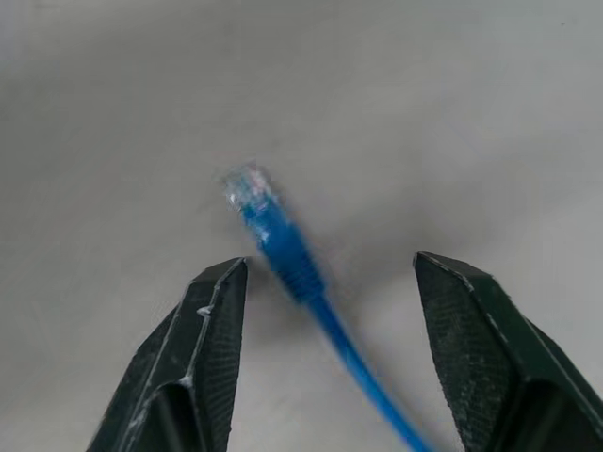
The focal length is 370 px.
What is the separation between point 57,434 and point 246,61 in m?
0.11

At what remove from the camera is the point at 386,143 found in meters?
0.11

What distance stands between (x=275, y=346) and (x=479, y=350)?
5.5cm

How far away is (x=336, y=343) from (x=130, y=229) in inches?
2.59

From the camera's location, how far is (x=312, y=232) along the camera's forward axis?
108 millimetres

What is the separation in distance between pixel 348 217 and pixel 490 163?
51mm

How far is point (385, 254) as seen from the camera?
11.1 cm

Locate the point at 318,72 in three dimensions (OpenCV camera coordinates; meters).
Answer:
(0.007, -0.046, 0.110)

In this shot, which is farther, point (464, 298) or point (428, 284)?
point (428, 284)

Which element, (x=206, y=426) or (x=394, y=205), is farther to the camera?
(x=394, y=205)

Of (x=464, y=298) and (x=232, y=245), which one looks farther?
(x=232, y=245)

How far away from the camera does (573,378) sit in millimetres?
60

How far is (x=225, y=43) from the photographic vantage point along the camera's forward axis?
106 millimetres

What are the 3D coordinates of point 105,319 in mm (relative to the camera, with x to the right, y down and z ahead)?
(-51, 25, 99)

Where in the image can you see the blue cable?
(284, 254)

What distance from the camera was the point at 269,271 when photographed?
10.5cm

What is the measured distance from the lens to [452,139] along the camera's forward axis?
4.61 inches

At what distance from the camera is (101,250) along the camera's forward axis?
10.0 cm
